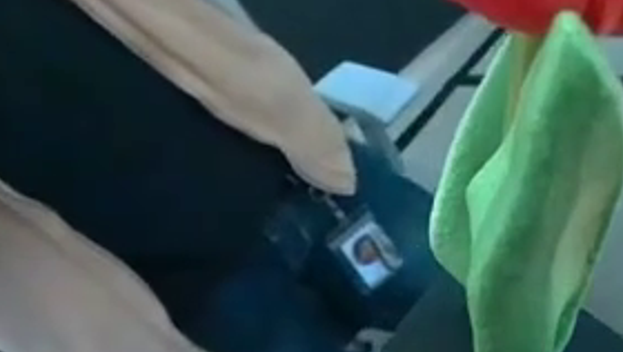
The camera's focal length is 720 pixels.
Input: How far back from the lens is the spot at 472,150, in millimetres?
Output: Relative to the camera, the spot at 472,150 sits at a depth of 83 mm.
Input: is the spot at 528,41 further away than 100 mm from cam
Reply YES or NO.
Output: NO
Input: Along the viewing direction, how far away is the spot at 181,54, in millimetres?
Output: Seen from the camera, the spot at 181,54 lies at a depth of 515 mm.
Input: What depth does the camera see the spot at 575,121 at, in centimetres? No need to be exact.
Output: The distance from the camera to the spot at 575,121 is 6 cm.
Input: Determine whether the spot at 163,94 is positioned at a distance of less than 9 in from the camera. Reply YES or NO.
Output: NO
